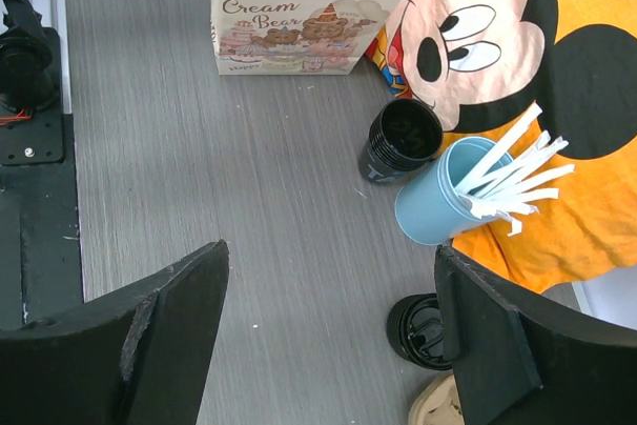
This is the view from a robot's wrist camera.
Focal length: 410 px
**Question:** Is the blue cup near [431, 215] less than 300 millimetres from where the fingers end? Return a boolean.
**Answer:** false

